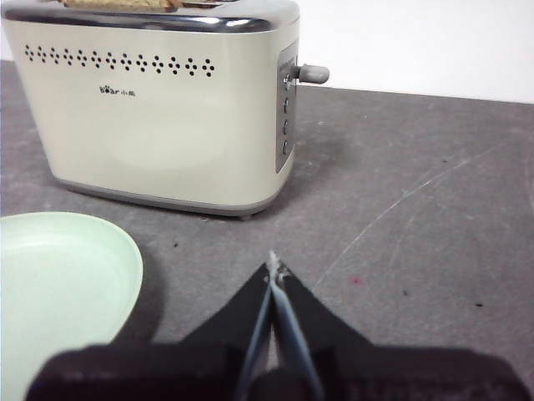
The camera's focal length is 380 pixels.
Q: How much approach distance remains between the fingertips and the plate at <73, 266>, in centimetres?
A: Approximately 14.3 centimetres.
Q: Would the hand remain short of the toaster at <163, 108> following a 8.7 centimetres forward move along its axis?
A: Yep.
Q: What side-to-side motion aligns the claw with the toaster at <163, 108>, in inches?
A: Left by 3.5 inches.
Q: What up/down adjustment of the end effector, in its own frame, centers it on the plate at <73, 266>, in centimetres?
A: Down by 8.5 centimetres.
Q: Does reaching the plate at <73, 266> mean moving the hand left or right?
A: Left.
